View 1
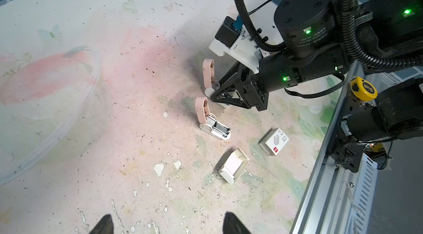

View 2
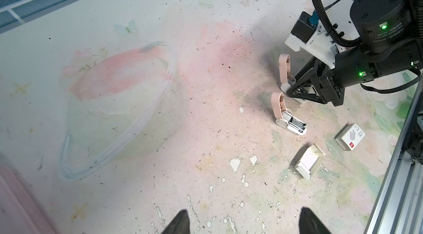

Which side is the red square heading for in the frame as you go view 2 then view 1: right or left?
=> Left.
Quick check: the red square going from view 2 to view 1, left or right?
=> Left.
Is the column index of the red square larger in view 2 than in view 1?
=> Yes.
